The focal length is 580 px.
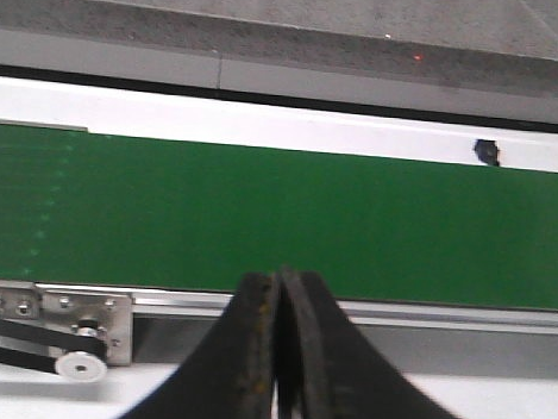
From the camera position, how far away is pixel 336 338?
92 mm

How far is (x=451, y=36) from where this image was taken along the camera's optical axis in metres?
0.618

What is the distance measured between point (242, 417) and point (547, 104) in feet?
2.253

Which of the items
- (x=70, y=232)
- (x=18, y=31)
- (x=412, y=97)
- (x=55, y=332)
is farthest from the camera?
(x=412, y=97)

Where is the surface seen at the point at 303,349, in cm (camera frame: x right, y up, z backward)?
(0.4, -2.1, -9.0)

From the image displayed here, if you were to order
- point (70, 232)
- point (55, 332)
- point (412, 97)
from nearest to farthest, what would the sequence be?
point (55, 332)
point (70, 232)
point (412, 97)

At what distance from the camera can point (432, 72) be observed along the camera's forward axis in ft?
2.033

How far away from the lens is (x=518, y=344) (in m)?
0.445

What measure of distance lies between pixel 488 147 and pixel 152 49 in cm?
36.9

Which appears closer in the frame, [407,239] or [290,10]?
[407,239]

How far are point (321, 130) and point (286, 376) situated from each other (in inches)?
20.66

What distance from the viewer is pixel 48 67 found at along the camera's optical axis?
2.005 feet

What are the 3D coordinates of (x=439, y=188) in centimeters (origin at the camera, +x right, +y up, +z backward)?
(12.6, 1.6, -45.7)

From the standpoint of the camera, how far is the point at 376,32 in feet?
1.962

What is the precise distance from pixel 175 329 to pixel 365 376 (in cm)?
34.9

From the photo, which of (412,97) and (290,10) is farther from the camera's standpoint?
(412,97)

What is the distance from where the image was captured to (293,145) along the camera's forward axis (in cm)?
59.3

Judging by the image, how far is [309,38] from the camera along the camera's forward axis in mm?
589

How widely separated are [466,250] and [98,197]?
0.836 ft

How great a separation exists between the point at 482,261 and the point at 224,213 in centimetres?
17.9

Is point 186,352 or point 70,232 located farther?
point 186,352

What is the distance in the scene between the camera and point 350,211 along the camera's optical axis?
1.382ft

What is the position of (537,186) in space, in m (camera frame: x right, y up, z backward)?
(0.211, 0.019, -0.478)
